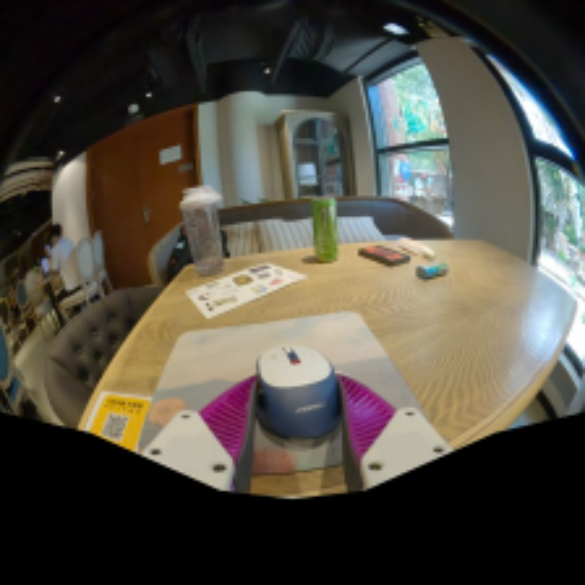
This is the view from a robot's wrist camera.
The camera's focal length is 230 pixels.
Where in the image can you see a grey mouse mat? -> (231,351)
Where in the image can you see the dark small box? -> (387,254)
Locate the yellow card and estimate the distance from the camera (mm). -> (118,413), 165 mm
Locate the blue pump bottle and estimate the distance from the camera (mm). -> I can't find the blue pump bottle in this picture.
Straight-line distance, the round wooden table at (445,327) to the spot at (437,199)? -> I'd say 1885 mm.
